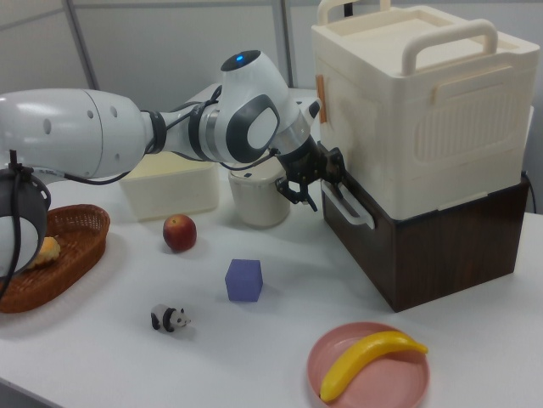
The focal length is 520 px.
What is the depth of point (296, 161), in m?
0.910
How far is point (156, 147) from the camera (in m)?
0.798
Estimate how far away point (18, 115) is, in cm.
54.0
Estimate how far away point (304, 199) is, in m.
0.999
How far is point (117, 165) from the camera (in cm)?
62.3
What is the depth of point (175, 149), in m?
0.838
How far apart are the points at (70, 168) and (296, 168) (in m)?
0.432
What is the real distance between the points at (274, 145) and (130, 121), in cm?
31.2
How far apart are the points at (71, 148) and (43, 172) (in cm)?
4.0
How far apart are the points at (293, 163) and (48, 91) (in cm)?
44.3
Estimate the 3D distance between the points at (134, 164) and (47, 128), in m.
0.122
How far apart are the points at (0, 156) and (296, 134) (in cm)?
46.9
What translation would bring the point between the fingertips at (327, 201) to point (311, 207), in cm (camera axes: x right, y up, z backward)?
-3.3, -1.2, 0.8
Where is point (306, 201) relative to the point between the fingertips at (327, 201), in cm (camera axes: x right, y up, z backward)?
-4.4, 0.2, 2.9
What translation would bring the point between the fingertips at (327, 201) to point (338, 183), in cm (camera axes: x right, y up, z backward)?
1.5, 3.6, 4.2
